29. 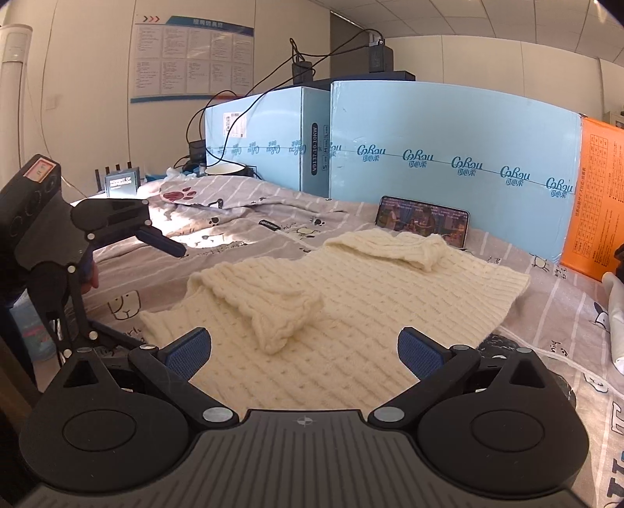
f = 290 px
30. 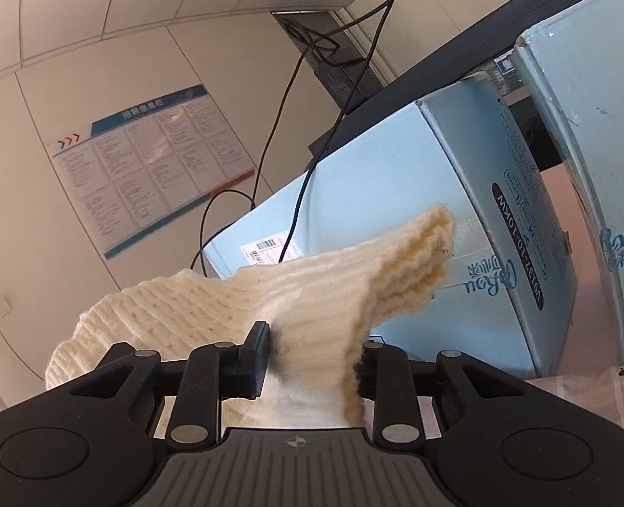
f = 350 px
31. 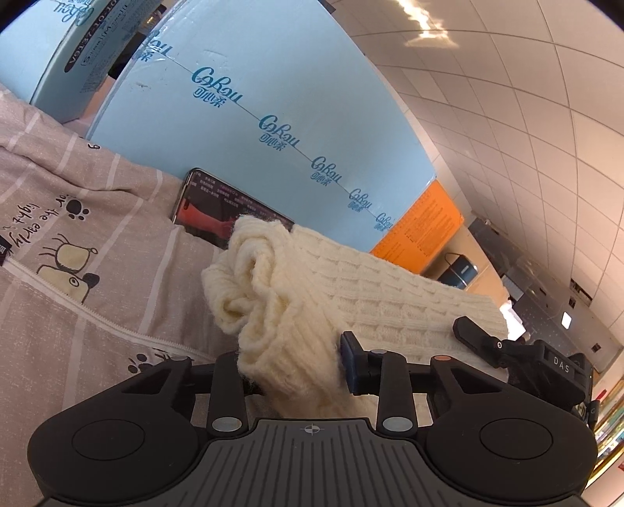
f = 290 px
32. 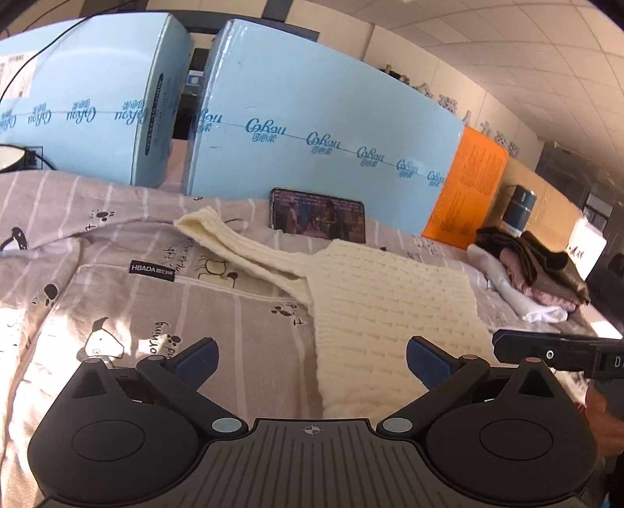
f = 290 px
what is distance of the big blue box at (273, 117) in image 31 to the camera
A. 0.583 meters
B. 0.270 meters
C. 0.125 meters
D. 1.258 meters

B.

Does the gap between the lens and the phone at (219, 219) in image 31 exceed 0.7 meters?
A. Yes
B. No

B.

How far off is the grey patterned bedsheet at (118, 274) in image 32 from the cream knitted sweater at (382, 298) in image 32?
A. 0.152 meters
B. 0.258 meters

B.

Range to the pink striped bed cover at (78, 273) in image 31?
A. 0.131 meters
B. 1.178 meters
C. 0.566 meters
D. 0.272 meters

A.

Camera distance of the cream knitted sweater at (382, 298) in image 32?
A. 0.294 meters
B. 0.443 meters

A.

